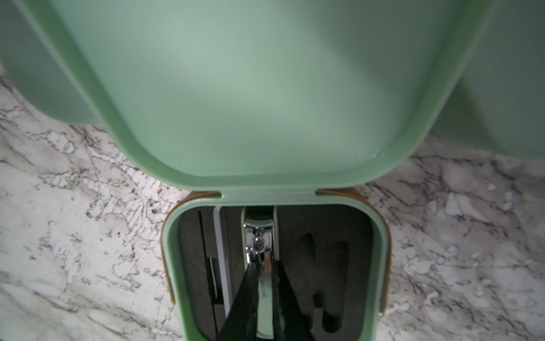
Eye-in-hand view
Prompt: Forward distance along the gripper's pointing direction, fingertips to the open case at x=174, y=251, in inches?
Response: 0.2 in

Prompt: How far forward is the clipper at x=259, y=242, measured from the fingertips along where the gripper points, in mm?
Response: 5 mm

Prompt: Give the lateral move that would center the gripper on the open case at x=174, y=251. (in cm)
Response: left: 4.7 cm

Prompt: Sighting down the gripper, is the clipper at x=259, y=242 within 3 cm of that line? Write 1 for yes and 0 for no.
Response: 1

